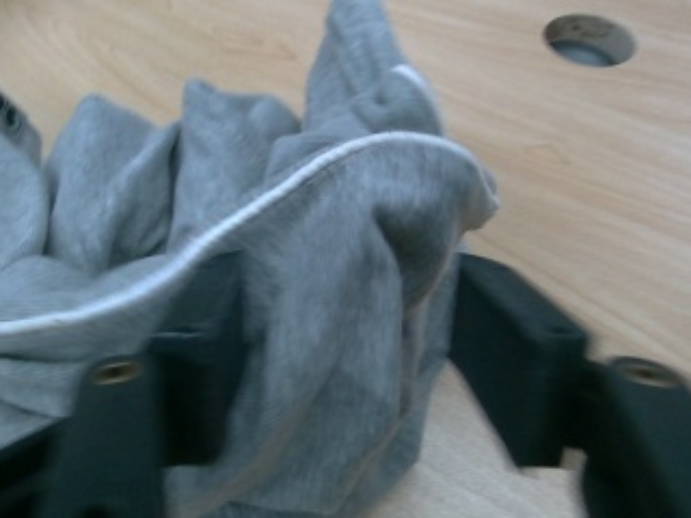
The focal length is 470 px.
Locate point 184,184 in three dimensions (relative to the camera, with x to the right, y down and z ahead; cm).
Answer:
(-4.7, -2.2, 13.3)

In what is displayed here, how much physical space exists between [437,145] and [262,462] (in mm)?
72

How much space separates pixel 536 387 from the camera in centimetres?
7.1

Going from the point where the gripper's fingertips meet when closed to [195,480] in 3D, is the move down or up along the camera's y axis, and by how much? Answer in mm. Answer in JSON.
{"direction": "down", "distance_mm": 34}

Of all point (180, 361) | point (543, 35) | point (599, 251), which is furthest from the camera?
point (543, 35)

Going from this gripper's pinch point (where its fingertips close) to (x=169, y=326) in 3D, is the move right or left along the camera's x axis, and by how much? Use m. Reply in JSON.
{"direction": "left", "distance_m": 0.027}

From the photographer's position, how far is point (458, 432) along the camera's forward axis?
0.164 meters

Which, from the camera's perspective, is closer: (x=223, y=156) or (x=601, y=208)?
(x=223, y=156)

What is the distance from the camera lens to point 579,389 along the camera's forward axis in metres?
0.071

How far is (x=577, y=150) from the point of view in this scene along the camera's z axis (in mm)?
235

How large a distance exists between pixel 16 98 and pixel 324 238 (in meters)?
0.254

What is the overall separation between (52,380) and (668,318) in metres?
0.208

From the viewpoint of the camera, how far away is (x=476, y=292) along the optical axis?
3.47 inches

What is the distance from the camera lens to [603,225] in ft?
0.695

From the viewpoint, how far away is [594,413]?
0.066 m

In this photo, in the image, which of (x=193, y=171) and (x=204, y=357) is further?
(x=193, y=171)

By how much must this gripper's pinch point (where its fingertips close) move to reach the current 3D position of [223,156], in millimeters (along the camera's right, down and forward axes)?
(-35, -36, 19)

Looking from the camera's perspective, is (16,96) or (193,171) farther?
(16,96)

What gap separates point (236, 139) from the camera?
0.446 ft

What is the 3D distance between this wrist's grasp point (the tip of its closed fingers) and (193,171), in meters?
0.058

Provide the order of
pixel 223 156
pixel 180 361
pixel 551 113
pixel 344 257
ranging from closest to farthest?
pixel 180 361, pixel 344 257, pixel 223 156, pixel 551 113

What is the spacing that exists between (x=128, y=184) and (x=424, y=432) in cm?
12.6

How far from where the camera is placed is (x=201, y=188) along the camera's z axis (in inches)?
4.97

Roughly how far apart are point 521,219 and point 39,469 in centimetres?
19.9

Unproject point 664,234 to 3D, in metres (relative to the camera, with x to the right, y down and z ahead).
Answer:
(0.135, -0.011, 0.210)

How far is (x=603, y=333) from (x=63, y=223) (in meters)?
0.191

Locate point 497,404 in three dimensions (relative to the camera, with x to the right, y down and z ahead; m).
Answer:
(0.025, 0.024, 0.080)
